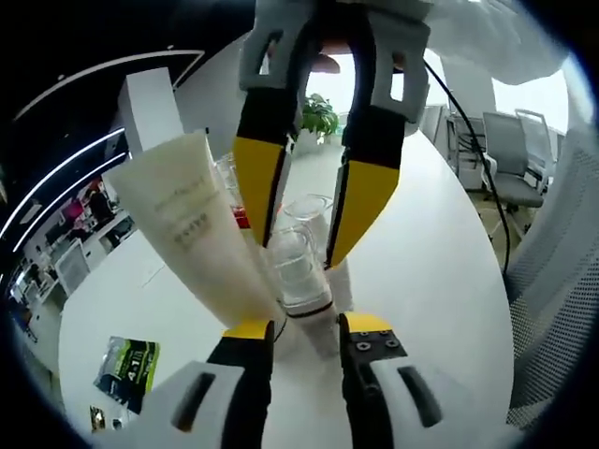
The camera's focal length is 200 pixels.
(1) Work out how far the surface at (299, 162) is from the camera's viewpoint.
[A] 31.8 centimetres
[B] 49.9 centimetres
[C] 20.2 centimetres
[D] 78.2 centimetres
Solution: [D] 78.2 centimetres
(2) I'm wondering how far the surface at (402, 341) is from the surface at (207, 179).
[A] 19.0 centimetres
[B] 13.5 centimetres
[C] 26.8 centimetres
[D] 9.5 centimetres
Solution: [A] 19.0 centimetres
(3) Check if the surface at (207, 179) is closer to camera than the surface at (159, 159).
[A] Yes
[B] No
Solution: [B] No
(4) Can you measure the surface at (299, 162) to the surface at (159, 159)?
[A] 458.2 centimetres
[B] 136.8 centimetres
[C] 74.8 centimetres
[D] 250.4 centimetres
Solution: [C] 74.8 centimetres
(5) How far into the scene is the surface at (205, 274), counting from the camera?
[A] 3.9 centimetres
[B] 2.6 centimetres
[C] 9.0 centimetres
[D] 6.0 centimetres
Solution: [C] 9.0 centimetres
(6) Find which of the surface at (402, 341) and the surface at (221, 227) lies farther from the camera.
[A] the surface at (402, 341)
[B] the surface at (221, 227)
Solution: [A] the surface at (402, 341)
